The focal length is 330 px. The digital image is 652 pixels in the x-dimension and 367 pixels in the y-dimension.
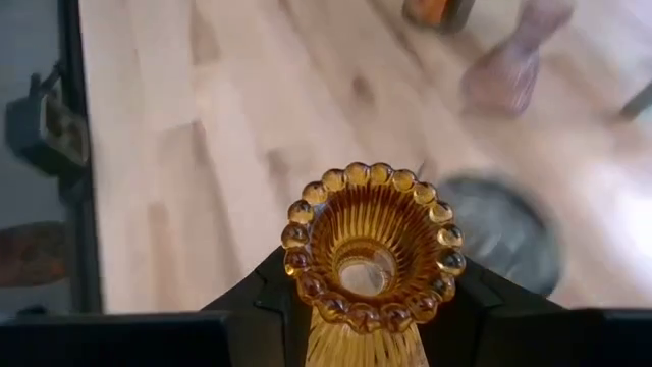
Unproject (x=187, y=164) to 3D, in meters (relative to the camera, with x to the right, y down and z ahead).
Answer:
(-0.128, -0.018, 0.291)

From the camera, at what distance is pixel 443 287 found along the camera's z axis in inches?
2.77

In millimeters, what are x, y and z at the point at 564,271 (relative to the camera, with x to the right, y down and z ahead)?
(181, 68, 256)

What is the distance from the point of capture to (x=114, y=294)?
0.771ft

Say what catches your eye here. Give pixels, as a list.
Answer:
- amber glass holder [369, 245]

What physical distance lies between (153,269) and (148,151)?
0.112 meters

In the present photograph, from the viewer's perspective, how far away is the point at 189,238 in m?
0.258

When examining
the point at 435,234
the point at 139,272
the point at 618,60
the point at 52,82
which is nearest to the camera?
the point at 435,234

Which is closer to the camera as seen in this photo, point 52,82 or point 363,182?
point 363,182

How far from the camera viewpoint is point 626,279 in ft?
0.835

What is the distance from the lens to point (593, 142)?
320 millimetres

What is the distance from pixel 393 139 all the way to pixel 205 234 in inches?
7.33

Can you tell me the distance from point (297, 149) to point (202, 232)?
109mm

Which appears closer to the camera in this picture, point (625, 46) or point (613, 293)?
point (613, 293)

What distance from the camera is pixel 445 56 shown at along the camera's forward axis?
1.223 ft

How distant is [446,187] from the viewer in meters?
0.288

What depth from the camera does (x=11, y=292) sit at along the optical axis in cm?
23.3

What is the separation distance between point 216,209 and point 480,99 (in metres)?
0.280
